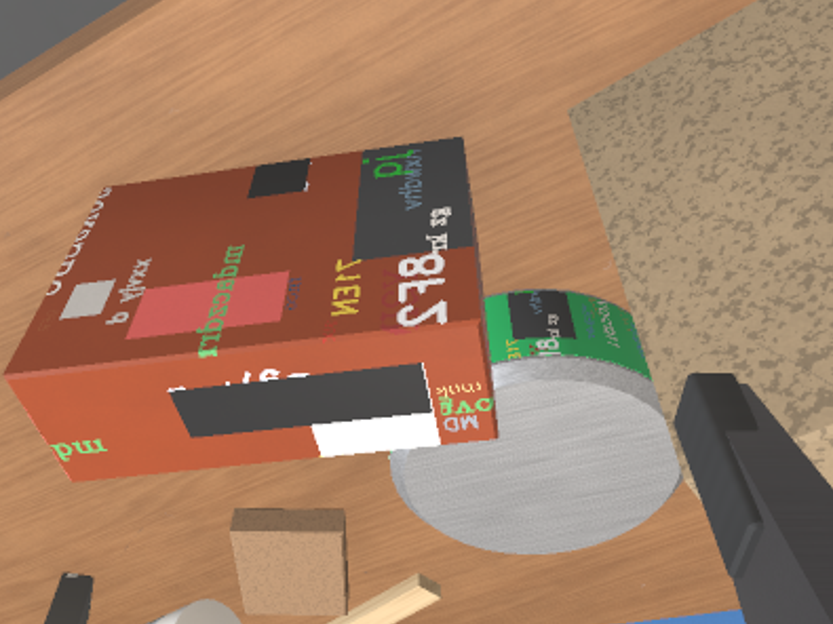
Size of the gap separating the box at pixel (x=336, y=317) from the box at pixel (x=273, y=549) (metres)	0.11
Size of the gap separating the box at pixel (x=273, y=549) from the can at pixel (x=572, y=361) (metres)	0.05
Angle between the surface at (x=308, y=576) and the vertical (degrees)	90
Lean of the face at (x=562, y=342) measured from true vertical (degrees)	0
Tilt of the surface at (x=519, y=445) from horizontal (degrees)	0
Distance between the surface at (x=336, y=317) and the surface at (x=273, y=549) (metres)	0.17
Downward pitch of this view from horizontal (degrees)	48
